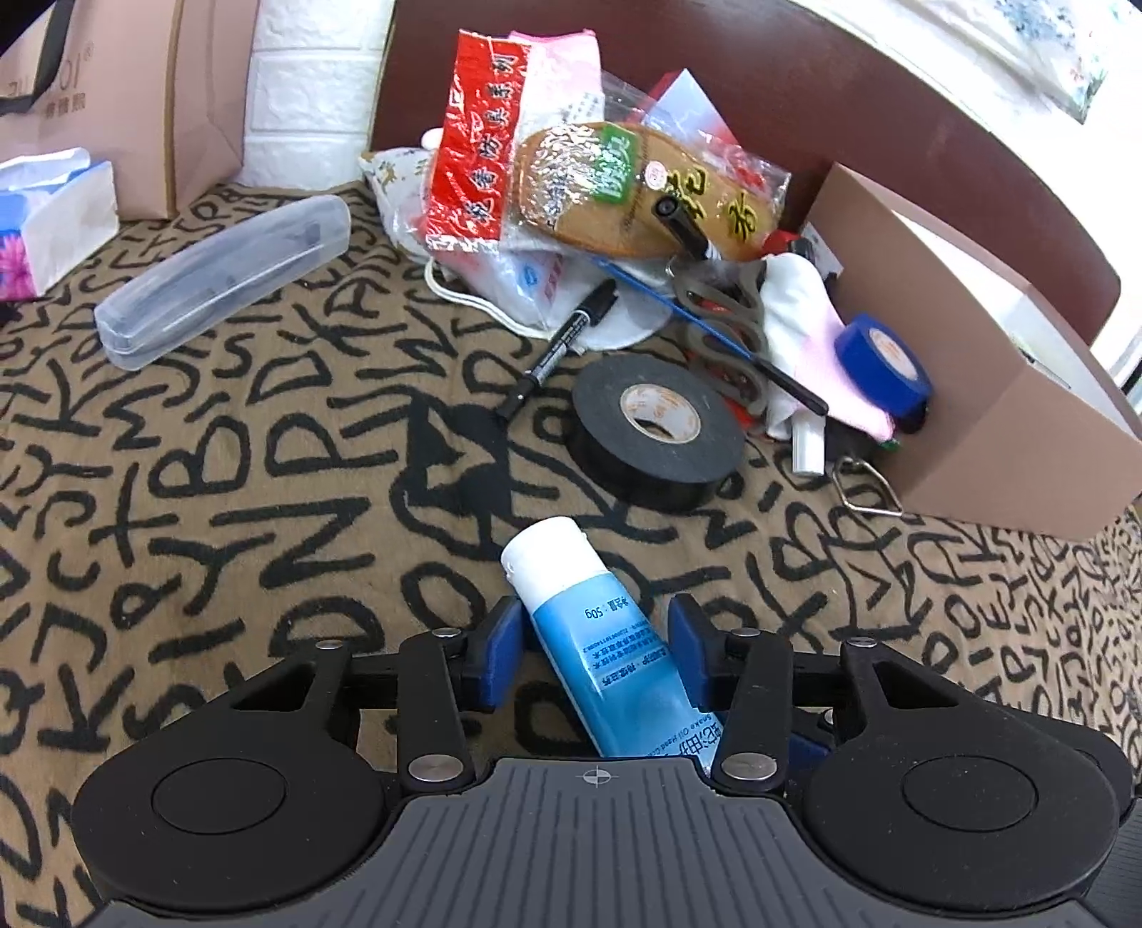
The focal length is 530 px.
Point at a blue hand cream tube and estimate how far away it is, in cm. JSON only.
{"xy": [600, 643], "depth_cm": 13.4}
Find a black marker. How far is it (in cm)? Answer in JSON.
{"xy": [561, 347], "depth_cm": 25.1}
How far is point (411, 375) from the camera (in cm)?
22.0
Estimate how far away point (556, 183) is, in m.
0.227
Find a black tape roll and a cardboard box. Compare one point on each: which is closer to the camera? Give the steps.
Black tape roll: at (657, 429), depth ≈ 22.5 cm
Cardboard box: at (1000, 400), depth ≈ 20.2 cm
Depths: 20.2 < 22.5
Answer: cardboard box
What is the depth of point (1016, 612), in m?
0.246
